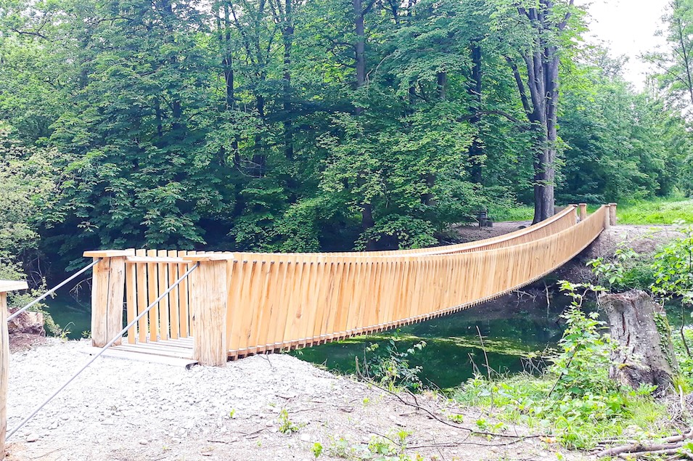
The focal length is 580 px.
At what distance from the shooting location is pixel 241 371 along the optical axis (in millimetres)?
4070

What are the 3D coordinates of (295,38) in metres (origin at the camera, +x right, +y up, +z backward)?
(-1.56, 5.89, -17.72)

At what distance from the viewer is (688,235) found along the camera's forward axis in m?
4.73

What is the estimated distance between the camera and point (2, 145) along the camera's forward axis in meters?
14.5

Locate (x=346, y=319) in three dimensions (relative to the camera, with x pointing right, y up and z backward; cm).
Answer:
(0, -90, -583)

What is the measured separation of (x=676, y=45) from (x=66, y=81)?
24.4 meters

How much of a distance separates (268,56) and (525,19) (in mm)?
8356

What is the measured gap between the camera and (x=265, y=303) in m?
4.72

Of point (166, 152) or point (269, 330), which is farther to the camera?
point (166, 152)

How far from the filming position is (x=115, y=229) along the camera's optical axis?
1684cm

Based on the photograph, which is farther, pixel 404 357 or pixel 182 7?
pixel 182 7

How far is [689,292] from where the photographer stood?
4.41 m

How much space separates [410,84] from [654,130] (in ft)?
58.3

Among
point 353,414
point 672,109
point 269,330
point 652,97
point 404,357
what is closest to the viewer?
point 353,414

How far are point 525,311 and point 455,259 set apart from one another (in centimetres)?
629

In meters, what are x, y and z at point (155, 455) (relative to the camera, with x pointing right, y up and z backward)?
(-0.89, -1.05, -2.70)

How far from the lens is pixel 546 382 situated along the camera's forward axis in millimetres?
5293

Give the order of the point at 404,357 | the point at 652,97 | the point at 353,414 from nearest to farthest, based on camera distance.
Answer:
the point at 353,414
the point at 404,357
the point at 652,97

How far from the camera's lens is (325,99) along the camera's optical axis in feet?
57.4

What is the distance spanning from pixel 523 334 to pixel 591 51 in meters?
10.3

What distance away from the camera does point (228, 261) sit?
4.32 metres

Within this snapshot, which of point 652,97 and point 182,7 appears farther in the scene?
point 652,97

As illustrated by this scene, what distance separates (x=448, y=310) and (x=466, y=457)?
4972 millimetres
